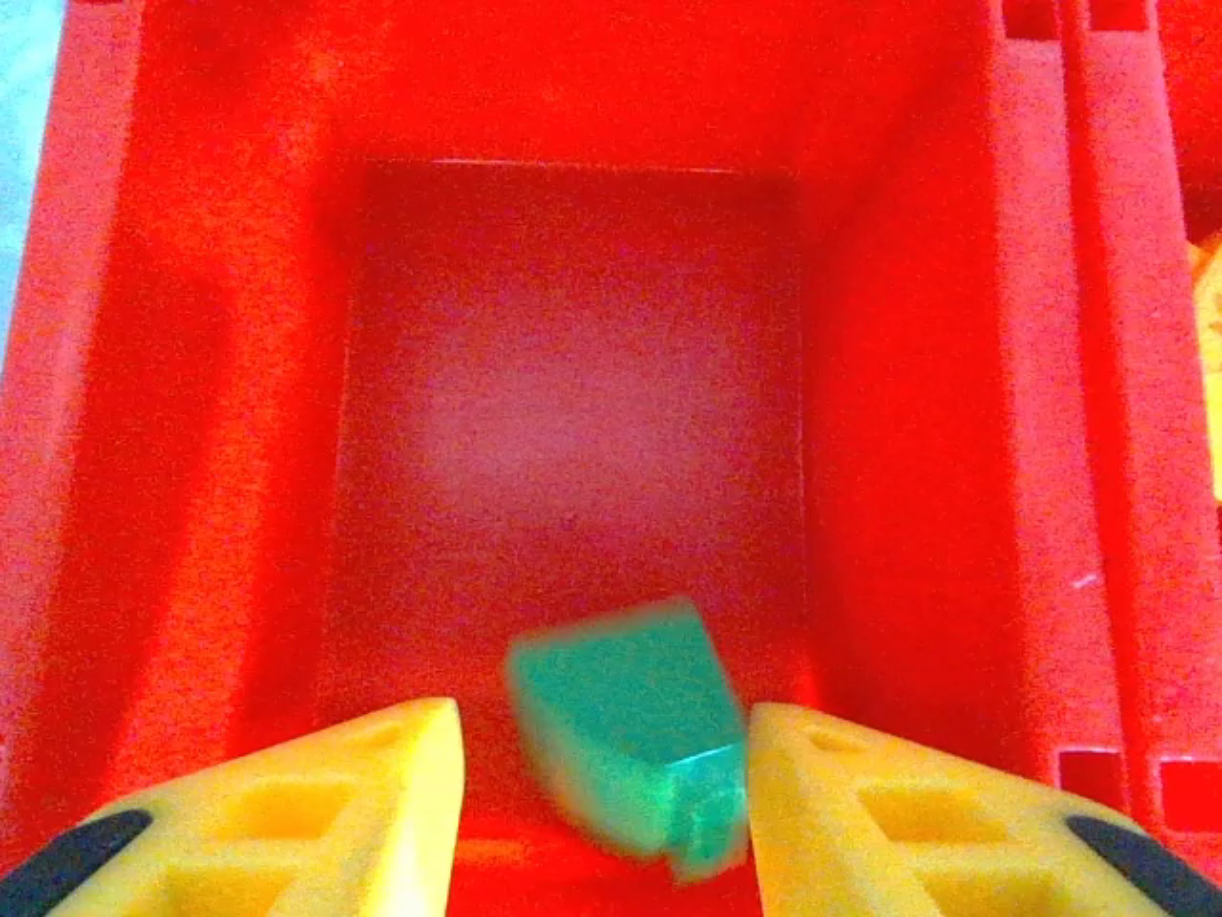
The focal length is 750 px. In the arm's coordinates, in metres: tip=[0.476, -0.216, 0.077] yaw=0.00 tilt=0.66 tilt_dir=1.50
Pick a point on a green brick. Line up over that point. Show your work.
Green brick: pixel (629, 736)
Spot straight below the gripper: (597, 721)
Gap right in the picture ≈ 0.005 m
Gap up in the picture ≈ -0.002 m
Picture right, in the arm's axes = (cos(yaw), sin(yaw)) = (cos(0.00), sin(0.00)) = (1.000, 0.000)
Picture up, in the arm's axes = (-sin(yaw), cos(yaw)) = (0.000, 1.000)
Move = gap right × picture right + gap up × picture up = 0.005 × (1.000, 0.000) + (-0.002) × (0.000, 1.000) = (0.005, -0.002) m
New position = tip + move = (0.476, -0.216) + (0.005, -0.002) = (0.481, -0.218) m
Length of the move = √(0.005² + (-0.002)²) = 0.005 m
Lined up before the move (within 0.02 m)? 0.005 < 0.02, so yes
